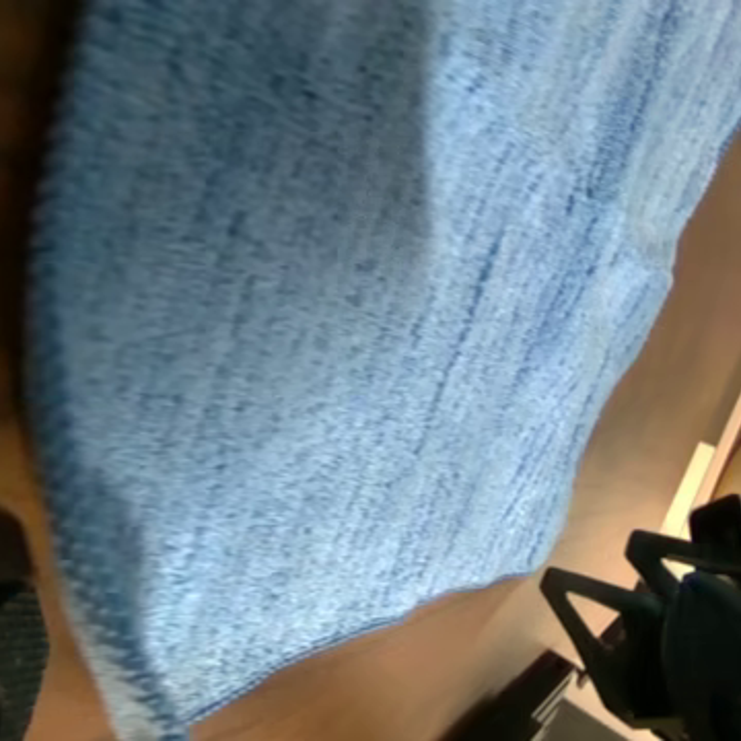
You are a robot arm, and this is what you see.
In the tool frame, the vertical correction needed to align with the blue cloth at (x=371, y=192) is 2 in up.
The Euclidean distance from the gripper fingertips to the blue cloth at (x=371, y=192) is 3 in.
